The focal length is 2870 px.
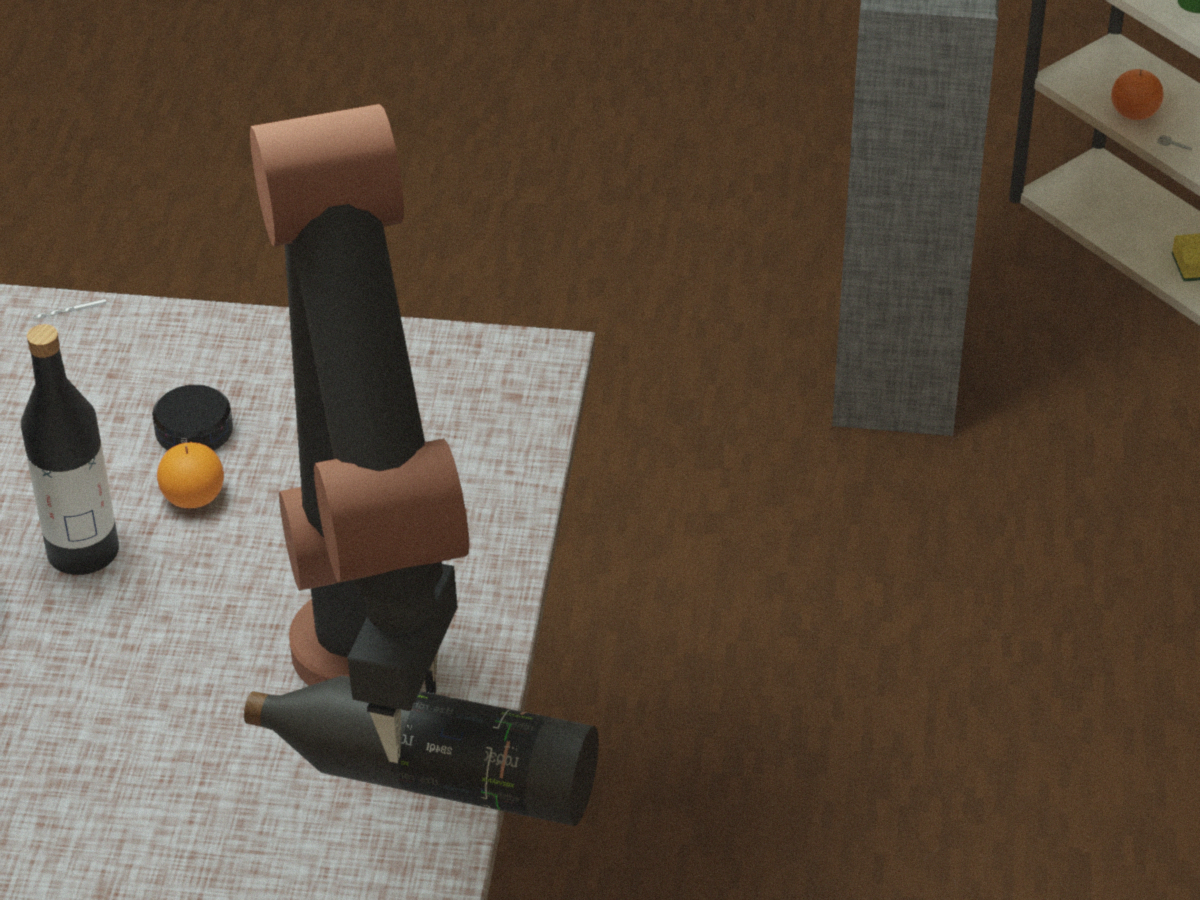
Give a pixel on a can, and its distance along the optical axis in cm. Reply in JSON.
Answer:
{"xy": [192, 417], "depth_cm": 310.5}

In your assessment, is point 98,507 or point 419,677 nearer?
point 419,677

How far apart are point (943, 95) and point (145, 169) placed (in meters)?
1.497

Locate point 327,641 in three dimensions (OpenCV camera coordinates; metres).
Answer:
(-0.270, 0.190, 2.848)

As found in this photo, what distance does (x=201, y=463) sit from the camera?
3.017 meters

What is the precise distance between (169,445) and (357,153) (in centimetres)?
87.7

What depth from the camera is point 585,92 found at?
4.844 m

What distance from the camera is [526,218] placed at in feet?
15.105

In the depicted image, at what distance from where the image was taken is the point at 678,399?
4.295m

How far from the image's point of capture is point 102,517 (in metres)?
2.950

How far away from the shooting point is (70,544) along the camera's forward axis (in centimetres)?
295.3

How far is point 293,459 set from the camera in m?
3.108

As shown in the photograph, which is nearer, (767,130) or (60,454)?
(60,454)

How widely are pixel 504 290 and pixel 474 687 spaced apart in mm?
1680

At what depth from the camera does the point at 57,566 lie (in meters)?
2.986

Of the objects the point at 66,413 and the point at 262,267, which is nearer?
the point at 66,413

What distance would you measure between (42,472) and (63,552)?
0.373ft

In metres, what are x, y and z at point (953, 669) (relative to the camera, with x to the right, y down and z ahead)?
(0.480, 0.298, 3.903)
